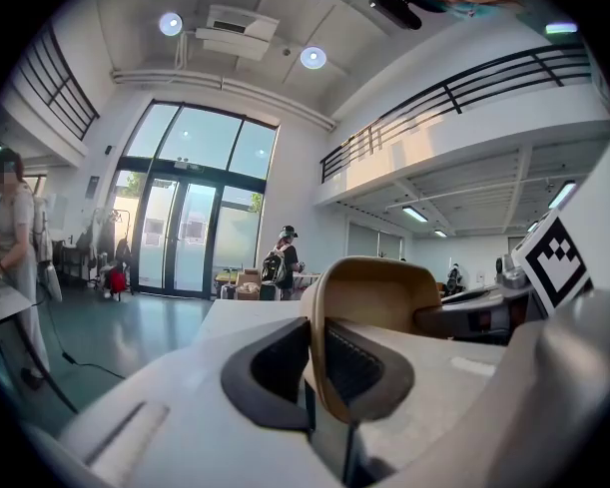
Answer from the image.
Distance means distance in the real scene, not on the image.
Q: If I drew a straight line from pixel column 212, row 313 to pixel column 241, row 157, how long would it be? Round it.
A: Somewhere around 3.4 meters.
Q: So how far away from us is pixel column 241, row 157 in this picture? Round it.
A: Roughly 3.0 meters.
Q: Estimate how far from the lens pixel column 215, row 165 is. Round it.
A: Depth: 2.7 meters.
